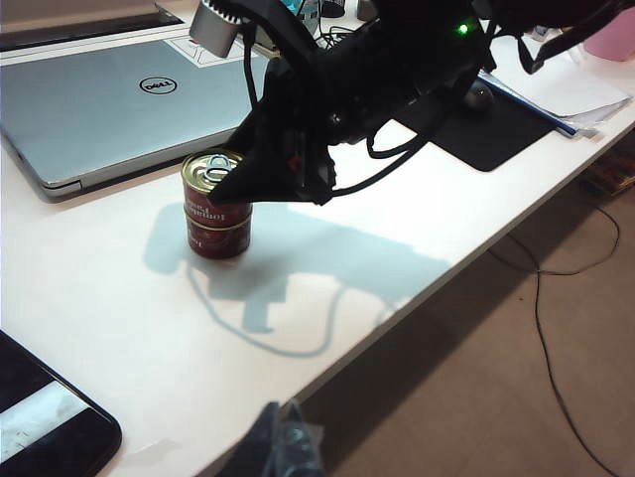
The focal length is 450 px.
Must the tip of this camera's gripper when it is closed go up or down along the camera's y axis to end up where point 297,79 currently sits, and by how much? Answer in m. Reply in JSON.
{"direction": "up", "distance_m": 0.135}

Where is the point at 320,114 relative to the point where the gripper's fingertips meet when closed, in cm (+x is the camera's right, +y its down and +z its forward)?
(0.6, -11.5, 18.4)

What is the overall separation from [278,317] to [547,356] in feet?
3.852

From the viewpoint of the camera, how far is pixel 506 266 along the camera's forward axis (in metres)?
1.509

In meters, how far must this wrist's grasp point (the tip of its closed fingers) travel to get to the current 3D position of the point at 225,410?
0.211

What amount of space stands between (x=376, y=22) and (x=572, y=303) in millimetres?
1430

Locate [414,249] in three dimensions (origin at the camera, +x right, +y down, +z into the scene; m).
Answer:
(0.082, 0.010, 0.418)

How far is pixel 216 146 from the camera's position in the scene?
477 mm

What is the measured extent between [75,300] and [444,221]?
331 millimetres

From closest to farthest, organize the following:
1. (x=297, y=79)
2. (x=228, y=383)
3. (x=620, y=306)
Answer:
(x=297, y=79) → (x=228, y=383) → (x=620, y=306)

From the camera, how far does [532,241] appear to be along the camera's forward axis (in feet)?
5.333

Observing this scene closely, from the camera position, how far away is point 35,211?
0.381 metres

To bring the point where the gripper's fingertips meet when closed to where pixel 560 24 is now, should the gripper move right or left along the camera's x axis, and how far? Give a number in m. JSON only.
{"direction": "right", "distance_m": 0.130}

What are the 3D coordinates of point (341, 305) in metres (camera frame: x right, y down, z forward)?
(0.013, 0.053, 0.359)

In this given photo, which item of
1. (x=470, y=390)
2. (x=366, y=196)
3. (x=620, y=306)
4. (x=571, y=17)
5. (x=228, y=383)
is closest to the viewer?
(x=571, y=17)

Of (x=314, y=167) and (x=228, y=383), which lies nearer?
(x=314, y=167)

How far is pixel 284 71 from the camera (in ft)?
0.927

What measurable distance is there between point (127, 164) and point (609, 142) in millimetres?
621

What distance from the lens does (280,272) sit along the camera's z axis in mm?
373

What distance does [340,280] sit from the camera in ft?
1.237

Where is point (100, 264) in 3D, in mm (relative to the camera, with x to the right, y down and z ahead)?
(-175, 20, 352)

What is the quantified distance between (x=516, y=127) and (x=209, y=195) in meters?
0.466

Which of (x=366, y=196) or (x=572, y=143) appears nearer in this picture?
(x=366, y=196)

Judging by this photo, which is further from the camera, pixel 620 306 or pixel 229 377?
pixel 620 306

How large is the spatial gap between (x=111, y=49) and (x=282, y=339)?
451 millimetres

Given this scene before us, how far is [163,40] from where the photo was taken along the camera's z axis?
0.598 meters

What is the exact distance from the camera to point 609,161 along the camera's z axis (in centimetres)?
190.9
